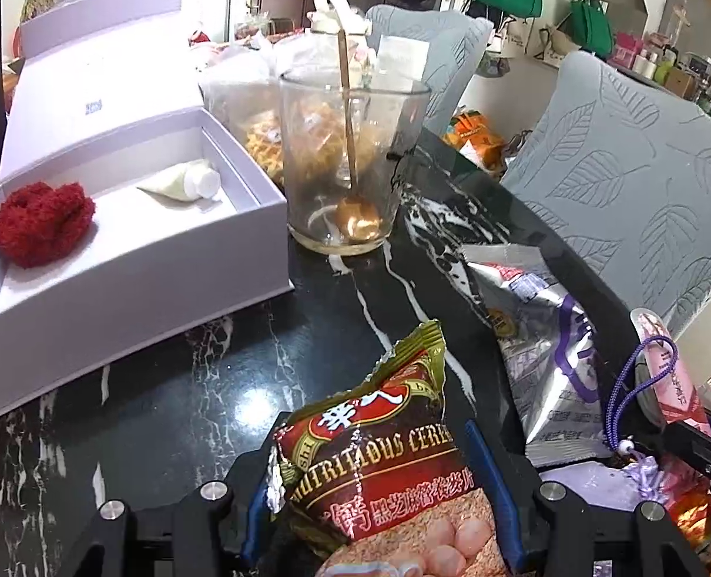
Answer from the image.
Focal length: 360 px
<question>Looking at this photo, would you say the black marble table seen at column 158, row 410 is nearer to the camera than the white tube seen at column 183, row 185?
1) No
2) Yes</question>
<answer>2)</answer>
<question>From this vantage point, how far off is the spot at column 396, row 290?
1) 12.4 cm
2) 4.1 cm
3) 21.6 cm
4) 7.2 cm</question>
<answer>3)</answer>
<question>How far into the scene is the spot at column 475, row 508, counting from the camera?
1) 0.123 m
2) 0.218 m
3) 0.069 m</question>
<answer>3)</answer>
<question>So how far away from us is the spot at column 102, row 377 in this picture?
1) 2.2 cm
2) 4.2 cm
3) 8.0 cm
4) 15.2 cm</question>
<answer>4)</answer>
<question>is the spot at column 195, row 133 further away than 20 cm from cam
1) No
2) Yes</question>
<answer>2)</answer>
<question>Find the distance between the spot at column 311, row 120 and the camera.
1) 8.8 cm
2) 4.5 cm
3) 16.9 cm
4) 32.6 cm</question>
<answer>3)</answer>
